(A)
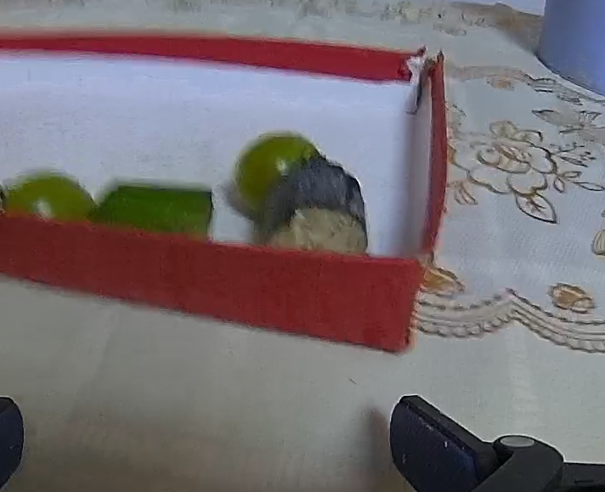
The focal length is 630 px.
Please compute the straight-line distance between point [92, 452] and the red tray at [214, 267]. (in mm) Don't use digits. sixty-four millimetres
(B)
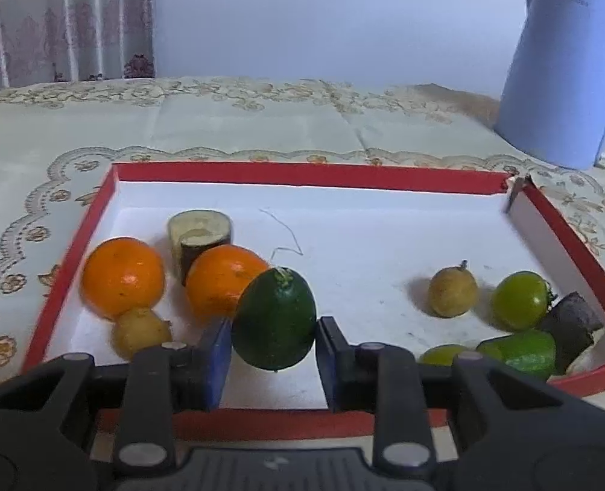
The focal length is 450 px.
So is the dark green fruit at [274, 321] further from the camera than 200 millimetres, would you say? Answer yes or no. no
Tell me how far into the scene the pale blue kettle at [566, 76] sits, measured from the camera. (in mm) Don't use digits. four hundred thirty-one millimetres
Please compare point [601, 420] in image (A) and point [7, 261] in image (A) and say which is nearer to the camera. point [601, 420] in image (A)
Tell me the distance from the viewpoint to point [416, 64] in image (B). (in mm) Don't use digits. one thousand sixty-six millimetres
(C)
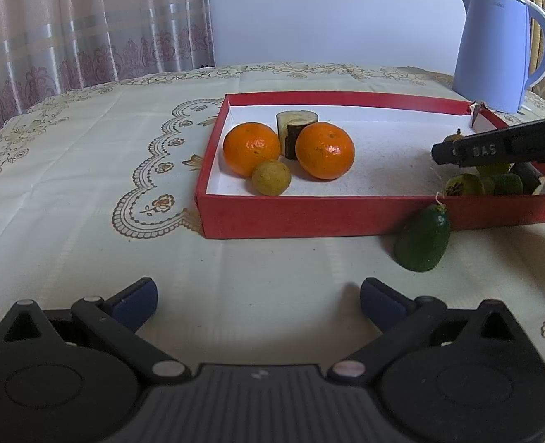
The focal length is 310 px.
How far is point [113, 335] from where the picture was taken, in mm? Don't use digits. seventy-one millimetres
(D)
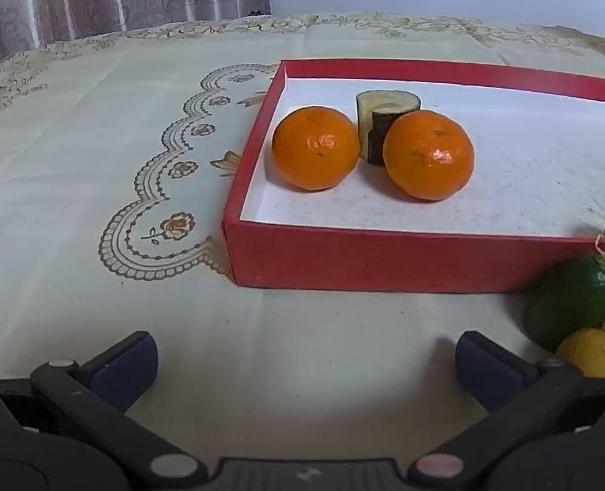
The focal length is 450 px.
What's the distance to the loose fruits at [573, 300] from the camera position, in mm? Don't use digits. one hundred forty millimetres
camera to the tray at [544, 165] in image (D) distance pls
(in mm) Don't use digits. two hundred forty-eight millimetres
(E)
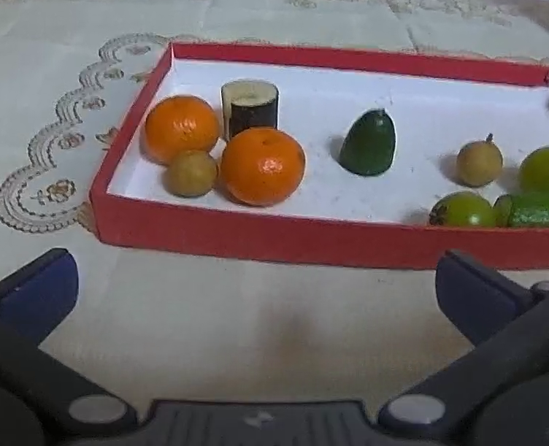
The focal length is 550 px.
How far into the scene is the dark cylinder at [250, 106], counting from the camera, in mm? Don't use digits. three hundred nineteen millimetres
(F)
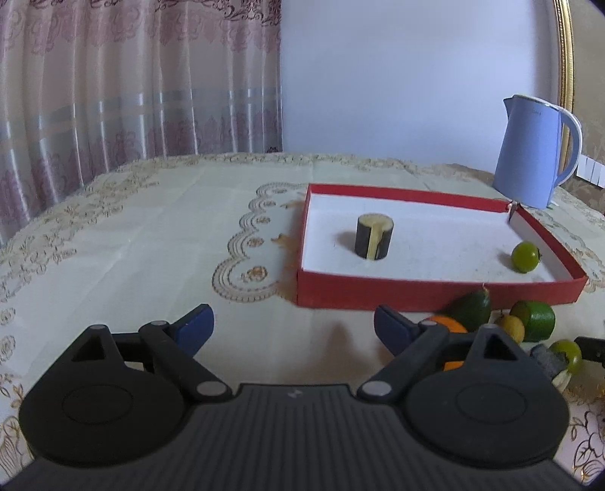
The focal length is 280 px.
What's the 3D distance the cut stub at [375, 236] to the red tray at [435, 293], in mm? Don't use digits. eighty-one millimetres
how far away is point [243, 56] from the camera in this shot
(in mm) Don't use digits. one thousand fourteen millimetres
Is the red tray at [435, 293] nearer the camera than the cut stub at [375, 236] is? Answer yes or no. yes
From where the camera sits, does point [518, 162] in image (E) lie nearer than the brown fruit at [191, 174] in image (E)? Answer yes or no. no
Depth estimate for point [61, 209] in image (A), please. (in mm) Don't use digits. two hundred one millimetres
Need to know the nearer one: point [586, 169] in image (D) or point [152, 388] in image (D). point [152, 388] in image (D)
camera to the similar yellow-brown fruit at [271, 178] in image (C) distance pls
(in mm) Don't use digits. two hundred eight millimetres
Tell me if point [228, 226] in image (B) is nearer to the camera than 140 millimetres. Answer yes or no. no
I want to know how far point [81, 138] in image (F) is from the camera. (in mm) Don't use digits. five hundred fifty-nine millimetres
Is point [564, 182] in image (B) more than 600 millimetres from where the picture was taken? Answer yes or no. no
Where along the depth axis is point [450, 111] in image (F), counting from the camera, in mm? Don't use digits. nine hundred forty-eight millimetres
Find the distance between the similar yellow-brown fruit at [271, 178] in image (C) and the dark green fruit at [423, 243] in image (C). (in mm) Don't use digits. one hundred seven millimetres
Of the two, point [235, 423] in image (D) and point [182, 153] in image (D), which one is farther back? point [182, 153] in image (D)
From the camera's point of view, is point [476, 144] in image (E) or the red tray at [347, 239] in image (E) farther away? point [476, 144] in image (E)
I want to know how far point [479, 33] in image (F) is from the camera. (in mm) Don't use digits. seven hundred eight millimetres
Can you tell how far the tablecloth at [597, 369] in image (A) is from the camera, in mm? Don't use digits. one hundred ninety-four millimetres
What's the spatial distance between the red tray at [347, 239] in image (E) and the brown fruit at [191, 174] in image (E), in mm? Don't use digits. ninety-two millimetres
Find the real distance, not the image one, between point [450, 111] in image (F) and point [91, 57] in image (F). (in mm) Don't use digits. one thousand three hundred one millimetres
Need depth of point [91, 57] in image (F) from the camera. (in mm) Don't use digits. five hundred twenty-one millimetres
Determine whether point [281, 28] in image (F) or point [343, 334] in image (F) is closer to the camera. point [343, 334] in image (F)
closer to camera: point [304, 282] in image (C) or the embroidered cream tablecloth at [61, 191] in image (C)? point [304, 282] in image (C)
